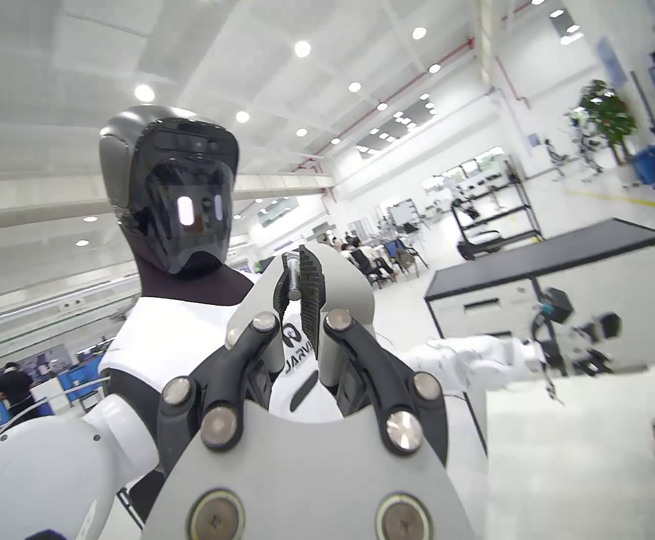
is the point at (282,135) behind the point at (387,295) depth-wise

yes

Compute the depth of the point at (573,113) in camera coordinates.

413 cm

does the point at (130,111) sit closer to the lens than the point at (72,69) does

yes

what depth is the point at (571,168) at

438 cm

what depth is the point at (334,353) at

9 cm

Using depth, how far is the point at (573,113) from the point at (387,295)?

497 cm

